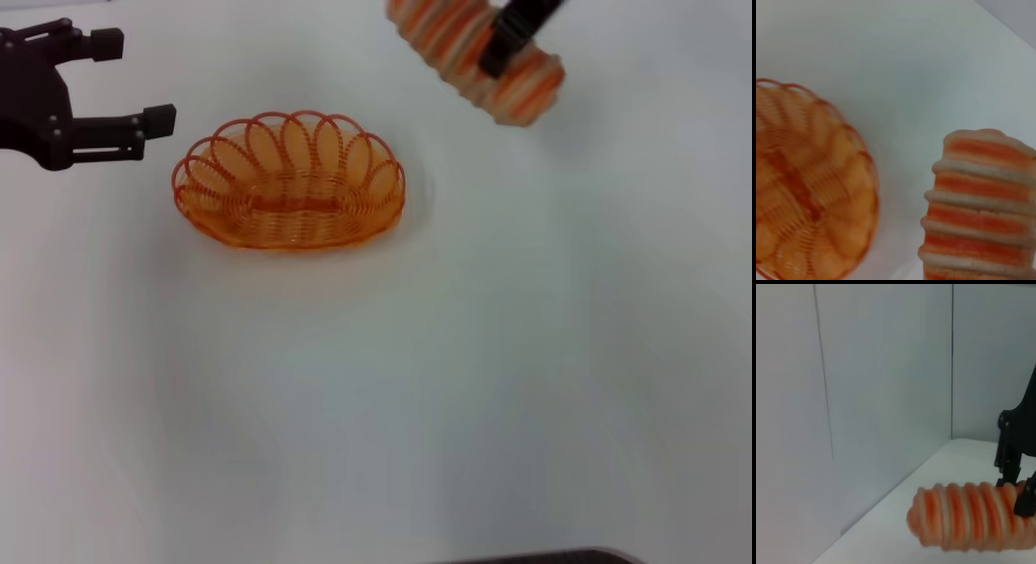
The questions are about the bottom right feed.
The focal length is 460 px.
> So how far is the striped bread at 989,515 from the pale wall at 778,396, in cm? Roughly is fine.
25 cm
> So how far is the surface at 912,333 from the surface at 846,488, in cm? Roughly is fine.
29 cm
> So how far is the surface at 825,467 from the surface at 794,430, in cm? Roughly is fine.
8 cm
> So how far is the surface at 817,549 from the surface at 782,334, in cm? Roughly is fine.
28 cm
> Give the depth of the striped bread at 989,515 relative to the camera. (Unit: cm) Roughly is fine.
43 cm
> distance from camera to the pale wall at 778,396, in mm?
503 mm
